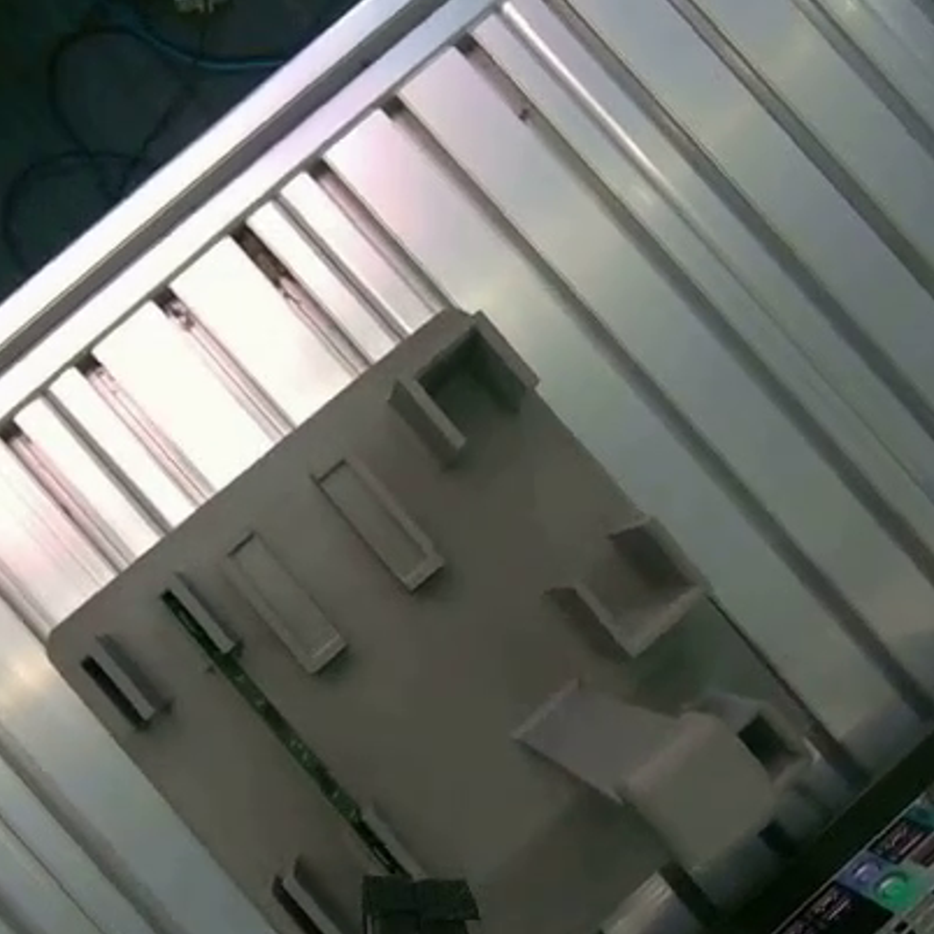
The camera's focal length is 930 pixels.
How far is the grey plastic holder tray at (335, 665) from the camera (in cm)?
35.2
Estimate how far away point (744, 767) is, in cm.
21.3
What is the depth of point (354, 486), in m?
0.341
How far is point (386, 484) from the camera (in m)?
0.348
